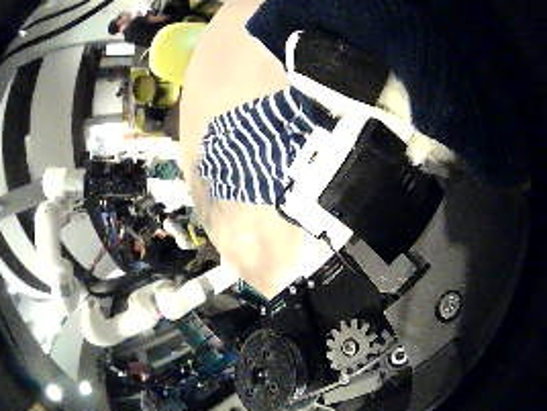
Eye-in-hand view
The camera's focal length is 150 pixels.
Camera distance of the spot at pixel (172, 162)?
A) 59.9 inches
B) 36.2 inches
B

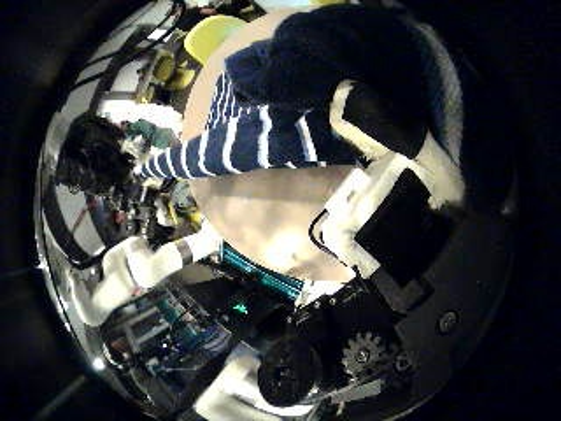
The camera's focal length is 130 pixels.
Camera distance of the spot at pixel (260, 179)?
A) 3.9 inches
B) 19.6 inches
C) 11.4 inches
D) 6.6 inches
C

